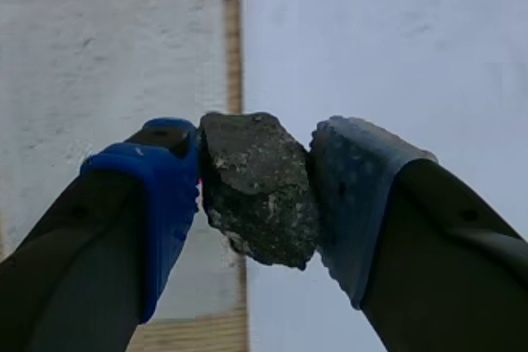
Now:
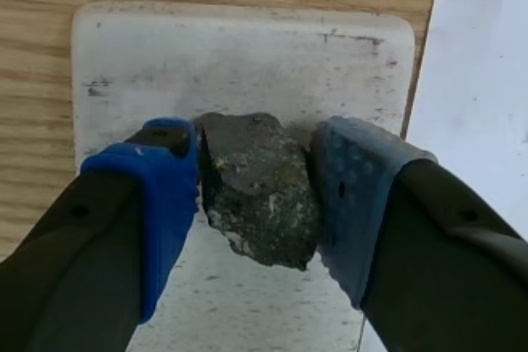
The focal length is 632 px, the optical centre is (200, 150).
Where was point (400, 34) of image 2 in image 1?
out of view
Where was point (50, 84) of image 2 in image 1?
out of view
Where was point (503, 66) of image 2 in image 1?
out of view
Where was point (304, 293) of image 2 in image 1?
hidden
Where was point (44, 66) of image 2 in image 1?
out of view
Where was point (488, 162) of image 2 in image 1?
[314, 50]
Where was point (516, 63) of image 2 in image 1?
out of view
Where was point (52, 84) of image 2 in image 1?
out of view
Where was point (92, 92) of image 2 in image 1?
out of view
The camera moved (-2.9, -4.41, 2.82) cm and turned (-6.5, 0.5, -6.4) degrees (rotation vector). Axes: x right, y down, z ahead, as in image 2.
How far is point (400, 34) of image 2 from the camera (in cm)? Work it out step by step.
In image 1: out of view, so can't triangulate
Depth: about 11.1 cm
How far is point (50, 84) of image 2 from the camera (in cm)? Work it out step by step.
In image 1: out of view, so can't triangulate
Depth: about 12.6 cm
